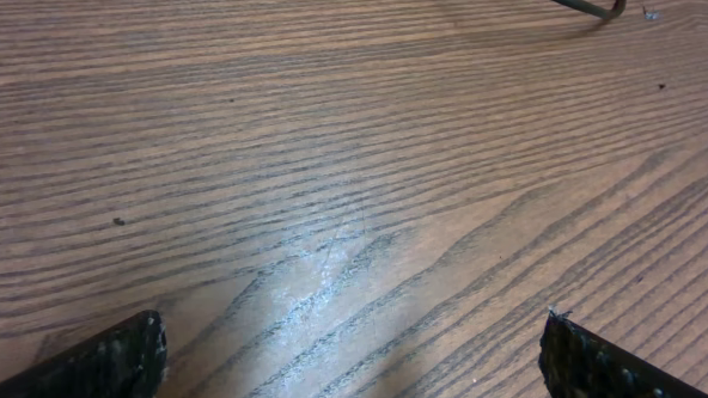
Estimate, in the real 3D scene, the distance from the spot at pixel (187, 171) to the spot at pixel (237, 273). around 4 cm
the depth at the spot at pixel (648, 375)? around 6 cm
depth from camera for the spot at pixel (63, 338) around 12 cm
